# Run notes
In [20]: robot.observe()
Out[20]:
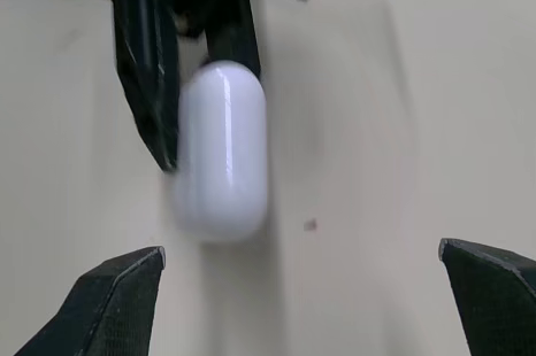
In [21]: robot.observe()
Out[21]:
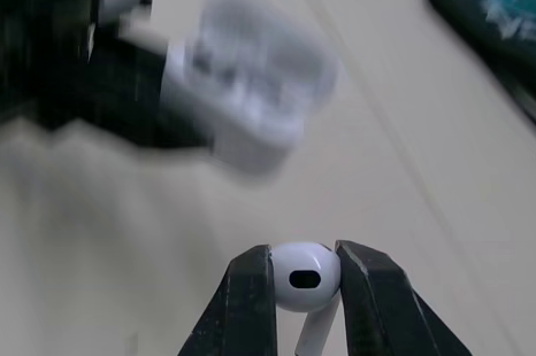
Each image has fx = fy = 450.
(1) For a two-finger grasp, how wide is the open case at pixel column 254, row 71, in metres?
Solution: roughly 0.047 meters
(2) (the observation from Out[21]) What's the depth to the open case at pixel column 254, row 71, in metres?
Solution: It's roughly 0.147 meters from the lens.
